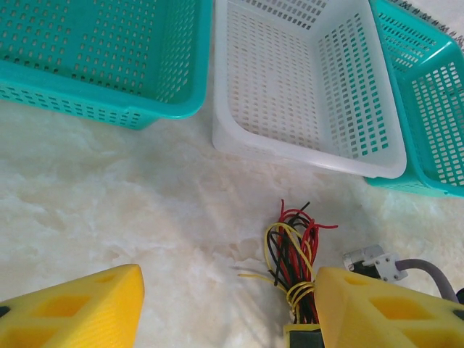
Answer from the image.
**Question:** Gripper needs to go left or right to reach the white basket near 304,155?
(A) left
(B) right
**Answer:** (B) right

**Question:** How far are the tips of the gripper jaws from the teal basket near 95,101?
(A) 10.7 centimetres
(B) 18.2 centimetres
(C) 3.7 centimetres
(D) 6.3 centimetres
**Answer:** (B) 18.2 centimetres

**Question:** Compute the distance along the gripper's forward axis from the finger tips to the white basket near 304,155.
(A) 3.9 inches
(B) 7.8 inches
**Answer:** (B) 7.8 inches

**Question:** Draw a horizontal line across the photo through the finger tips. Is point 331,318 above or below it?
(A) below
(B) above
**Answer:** (A) below

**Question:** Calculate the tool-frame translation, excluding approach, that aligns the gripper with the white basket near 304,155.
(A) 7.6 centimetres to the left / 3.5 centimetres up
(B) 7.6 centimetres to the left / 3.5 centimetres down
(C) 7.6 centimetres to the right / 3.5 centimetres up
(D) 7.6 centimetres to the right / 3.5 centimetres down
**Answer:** (D) 7.6 centimetres to the right / 3.5 centimetres down

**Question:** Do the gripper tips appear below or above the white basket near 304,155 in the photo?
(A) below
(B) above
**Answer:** (A) below

